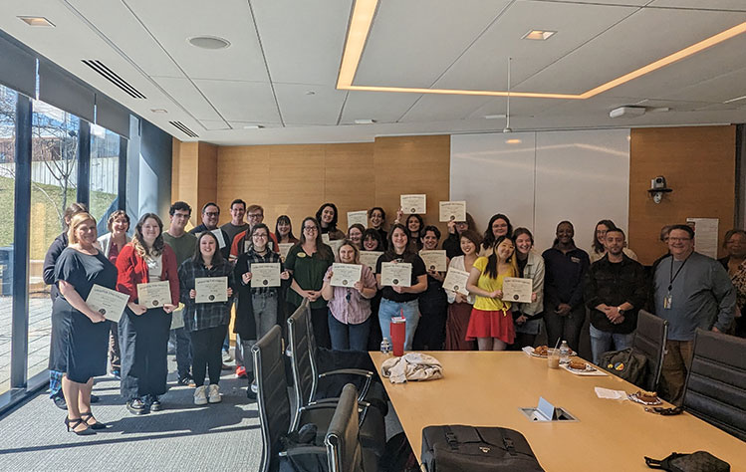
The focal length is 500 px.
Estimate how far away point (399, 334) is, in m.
3.152
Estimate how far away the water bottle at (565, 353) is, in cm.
324.4
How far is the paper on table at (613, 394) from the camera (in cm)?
253.9
